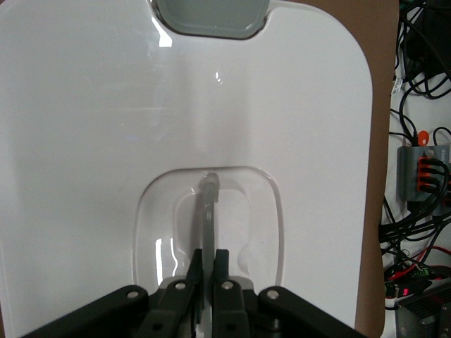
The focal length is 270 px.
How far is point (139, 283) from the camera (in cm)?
17.2
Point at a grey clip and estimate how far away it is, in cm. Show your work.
Location: (211, 17)
Endpoints: (159, 20), (265, 20)
Apparent size = 265 - 159 = 106 px
Real size ≈ 6.1 cm
Distance = focal length * real size / apparent size = 270 * 6.1 / 106 = 15.5 cm
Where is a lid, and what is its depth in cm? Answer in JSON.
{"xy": [92, 126], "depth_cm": 15.1}
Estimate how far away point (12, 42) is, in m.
0.136
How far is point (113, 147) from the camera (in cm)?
15.6
